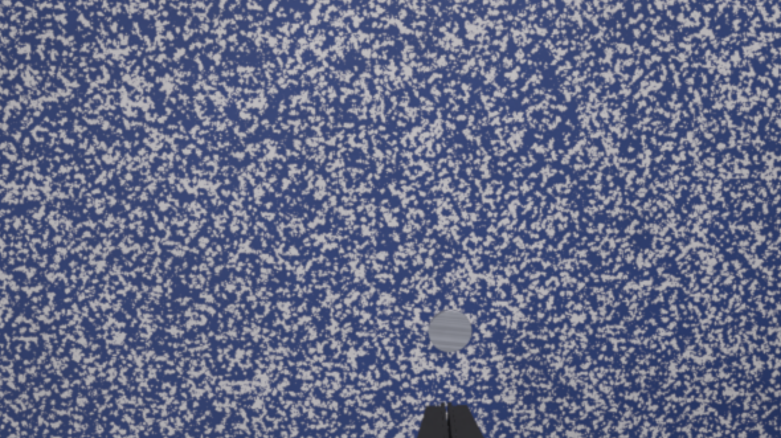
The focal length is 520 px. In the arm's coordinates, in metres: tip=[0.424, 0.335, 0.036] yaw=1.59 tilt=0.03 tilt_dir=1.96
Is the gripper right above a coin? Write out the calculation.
Coin: pixel (449, 330)
Going straight down, the gripper lands at: (430, 329)
Gap right in the picture: about 0.008 m
Gap up in the picture: about 0.000 m
Picture right, in the arm's axes = (cos(yaw), sin(yaw)) = (cos(1.59), sin(1.59)) = (-0.019, 1.000)
Picture up, in the arm's axes = (-sin(yaw), cos(yaw)) = (-1.000, -0.019)
Move = gap right * picture right + gap up * picture up = 0.008 * (-0.019, 1.000) + 0.000 * (-1.000, -0.019) = (0.000, 0.008) m
Goal = tip + move = (0.424, 0.335) + (0.000, 0.008) = (0.424, 0.343) m
Length of the move = sqrt(0.000^2 + 0.008^2) = 0.008 m
Lined up (within 0.02 m)? 0.008 < 0.02, so yes
